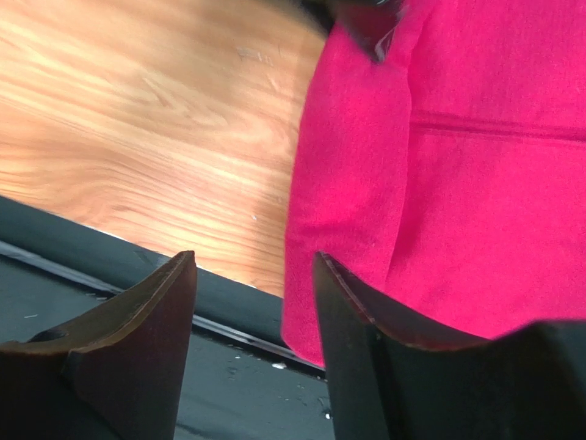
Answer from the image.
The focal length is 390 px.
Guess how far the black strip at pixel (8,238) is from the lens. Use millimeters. About 223 mm.
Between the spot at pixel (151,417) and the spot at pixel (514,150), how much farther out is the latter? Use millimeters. About 121 mm.
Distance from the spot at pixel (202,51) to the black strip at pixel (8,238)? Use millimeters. About 163 mm.
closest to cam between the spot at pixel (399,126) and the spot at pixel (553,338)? The spot at pixel (553,338).
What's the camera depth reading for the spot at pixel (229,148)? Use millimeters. About 208 mm.
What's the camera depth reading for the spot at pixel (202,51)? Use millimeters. About 198 mm.
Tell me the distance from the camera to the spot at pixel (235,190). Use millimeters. About 213 mm.
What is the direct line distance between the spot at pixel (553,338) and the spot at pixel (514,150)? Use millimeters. About 198 mm.
